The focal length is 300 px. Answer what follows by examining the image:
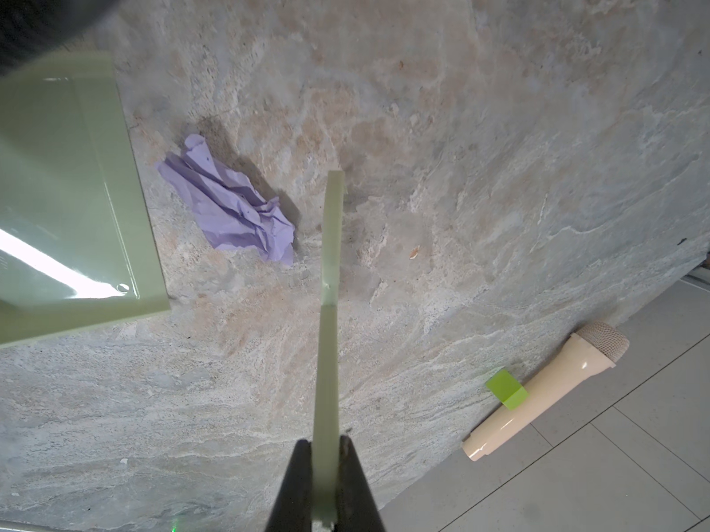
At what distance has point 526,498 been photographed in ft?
1.478

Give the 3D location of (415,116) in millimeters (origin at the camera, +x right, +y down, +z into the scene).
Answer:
(37, -90, 209)

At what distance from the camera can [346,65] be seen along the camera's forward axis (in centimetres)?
17.8

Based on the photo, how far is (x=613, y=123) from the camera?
0.929 feet

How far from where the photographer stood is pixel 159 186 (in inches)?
6.34

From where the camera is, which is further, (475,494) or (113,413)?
(475,494)

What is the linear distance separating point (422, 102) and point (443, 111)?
0.017 meters

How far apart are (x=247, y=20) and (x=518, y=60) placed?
175 millimetres

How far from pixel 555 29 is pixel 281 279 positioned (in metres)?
0.238

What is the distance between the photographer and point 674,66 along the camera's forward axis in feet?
0.923

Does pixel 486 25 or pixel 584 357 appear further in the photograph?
pixel 584 357

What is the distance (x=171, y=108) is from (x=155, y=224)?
6.1 centimetres

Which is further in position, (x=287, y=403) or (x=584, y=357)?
(x=584, y=357)

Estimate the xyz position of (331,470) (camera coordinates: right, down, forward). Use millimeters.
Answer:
(-6, 50, 74)

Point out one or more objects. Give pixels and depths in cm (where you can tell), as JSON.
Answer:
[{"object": "lavender paper scrap", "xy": [228, 207], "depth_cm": 18.1}, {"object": "thin pale green sweeping blade", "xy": [329, 322]}]

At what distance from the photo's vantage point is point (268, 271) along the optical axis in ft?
0.691

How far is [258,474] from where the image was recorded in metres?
0.306

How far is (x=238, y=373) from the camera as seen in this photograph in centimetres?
23.8
